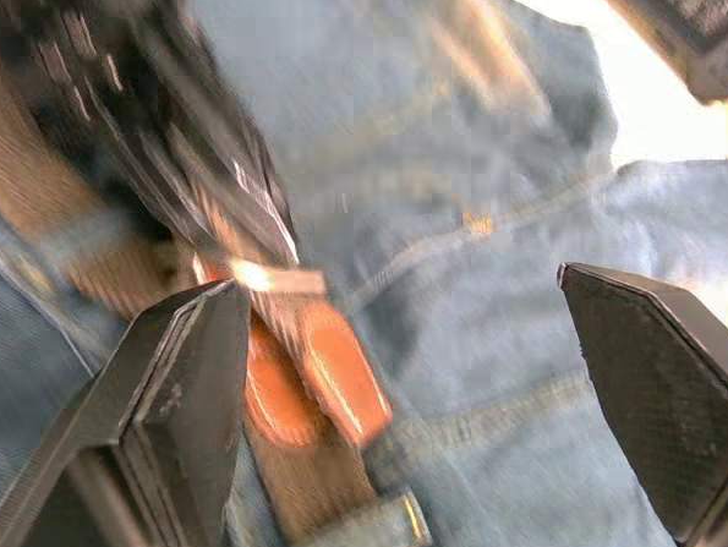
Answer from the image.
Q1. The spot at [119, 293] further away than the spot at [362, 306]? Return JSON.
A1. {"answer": false}

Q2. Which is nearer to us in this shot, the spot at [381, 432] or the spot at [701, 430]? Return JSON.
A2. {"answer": "spot at [701, 430]"}

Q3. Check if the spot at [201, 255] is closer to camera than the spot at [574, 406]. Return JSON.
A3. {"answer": true}

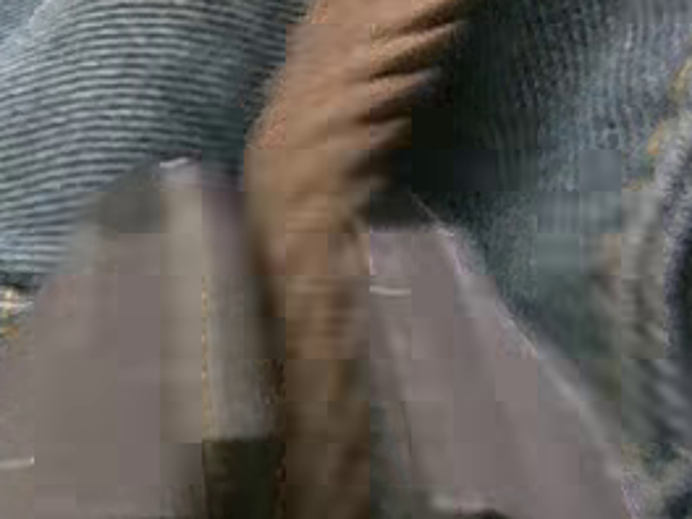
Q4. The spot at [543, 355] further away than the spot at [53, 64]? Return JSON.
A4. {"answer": false}

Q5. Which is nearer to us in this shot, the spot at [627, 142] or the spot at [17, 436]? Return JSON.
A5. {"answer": "spot at [17, 436]"}

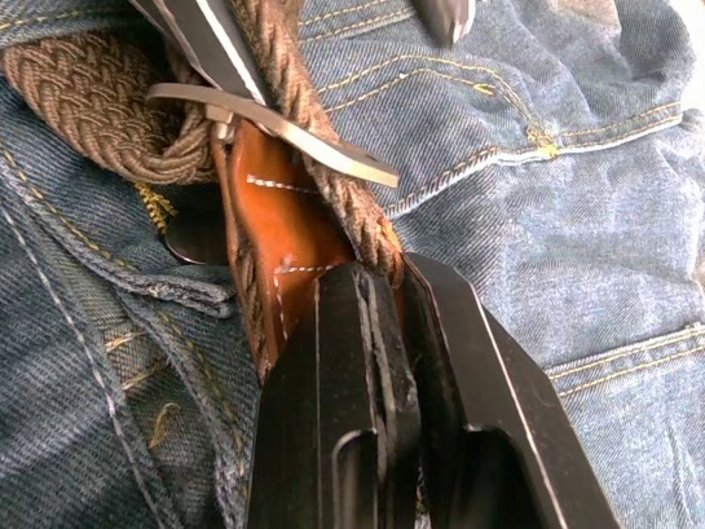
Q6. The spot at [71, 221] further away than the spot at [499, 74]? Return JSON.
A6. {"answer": false}

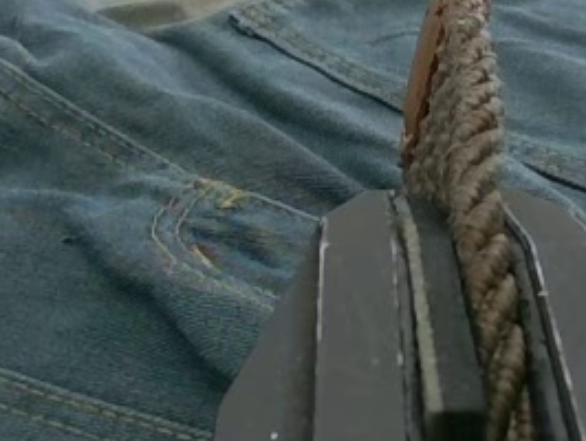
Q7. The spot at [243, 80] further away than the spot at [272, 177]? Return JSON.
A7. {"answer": true}

